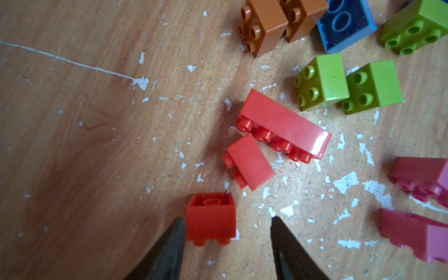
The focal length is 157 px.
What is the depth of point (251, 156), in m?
0.11
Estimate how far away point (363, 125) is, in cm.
14.4
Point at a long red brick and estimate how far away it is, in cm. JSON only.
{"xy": [284, 123], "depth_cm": 11.0}
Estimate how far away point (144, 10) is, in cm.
13.9
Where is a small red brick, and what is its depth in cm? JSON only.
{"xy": [211, 218], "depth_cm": 9.9}
